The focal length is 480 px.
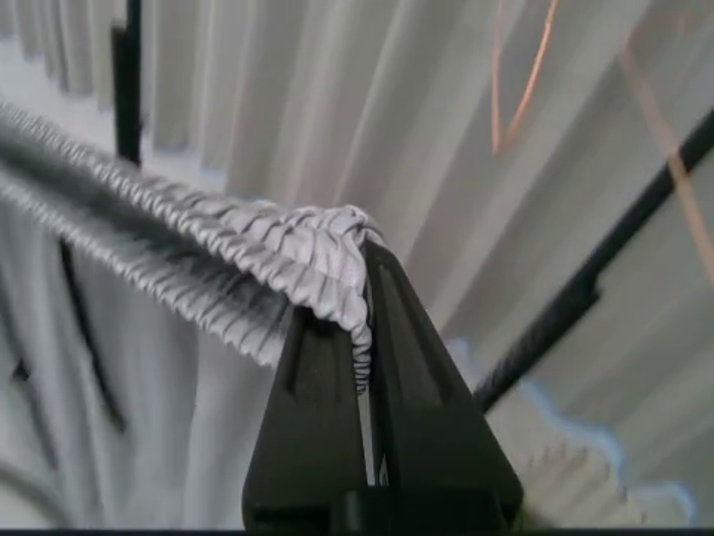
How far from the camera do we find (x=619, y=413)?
126.8cm

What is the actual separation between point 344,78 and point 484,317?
0.73 m

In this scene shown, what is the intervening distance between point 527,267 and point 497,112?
14.57 inches

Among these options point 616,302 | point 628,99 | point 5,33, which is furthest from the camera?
point 5,33

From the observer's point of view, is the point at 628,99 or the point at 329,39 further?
the point at 329,39

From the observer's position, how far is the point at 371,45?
119.5 centimetres

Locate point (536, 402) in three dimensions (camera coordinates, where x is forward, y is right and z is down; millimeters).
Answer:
(1373, 489, 370)

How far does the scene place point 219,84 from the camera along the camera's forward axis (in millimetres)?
1493

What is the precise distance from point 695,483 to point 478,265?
741 mm

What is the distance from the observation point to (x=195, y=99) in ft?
5.25

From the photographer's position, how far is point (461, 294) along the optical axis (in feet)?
4.25

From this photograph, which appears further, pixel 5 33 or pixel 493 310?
pixel 5 33

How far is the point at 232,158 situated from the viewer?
1511 millimetres

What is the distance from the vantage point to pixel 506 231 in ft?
3.80

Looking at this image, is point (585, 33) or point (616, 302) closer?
point (585, 33)

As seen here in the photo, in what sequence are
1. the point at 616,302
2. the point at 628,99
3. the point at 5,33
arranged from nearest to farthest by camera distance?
the point at 628,99 < the point at 616,302 < the point at 5,33

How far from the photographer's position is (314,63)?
1302mm

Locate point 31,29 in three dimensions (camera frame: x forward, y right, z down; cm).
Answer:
(176.5, -128.1, -94.5)

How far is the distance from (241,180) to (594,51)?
1.04 m

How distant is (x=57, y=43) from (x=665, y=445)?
90.53 inches

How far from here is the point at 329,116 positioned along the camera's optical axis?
1337 millimetres

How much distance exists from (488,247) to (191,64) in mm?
1118

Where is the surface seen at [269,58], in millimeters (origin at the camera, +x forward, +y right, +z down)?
(1338, -246, -590)
